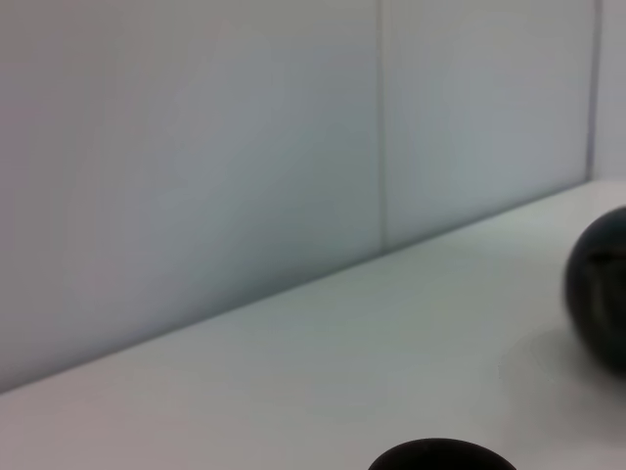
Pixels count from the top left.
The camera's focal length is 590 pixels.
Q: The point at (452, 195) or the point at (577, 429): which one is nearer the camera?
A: point at (577, 429)
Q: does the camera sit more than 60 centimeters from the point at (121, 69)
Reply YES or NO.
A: NO
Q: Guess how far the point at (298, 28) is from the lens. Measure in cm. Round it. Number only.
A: 49
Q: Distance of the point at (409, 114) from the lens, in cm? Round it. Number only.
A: 59
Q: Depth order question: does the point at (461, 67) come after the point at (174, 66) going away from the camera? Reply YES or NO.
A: YES
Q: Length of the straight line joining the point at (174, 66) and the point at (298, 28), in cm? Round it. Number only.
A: 12
